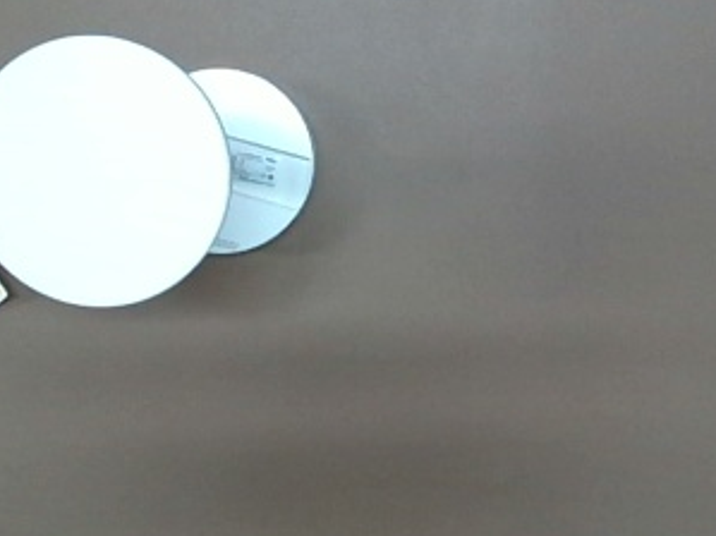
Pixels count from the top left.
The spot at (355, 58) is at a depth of 60.8 cm.
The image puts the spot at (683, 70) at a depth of 60.9 cm.
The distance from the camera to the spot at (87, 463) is 65.0 cm.
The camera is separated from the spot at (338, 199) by 62.2 cm.
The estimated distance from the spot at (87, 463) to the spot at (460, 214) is 31.0 cm.
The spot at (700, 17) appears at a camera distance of 60.4 cm.
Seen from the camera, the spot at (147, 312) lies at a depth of 63.4 cm.
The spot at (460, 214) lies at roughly 62.3 cm from the camera.
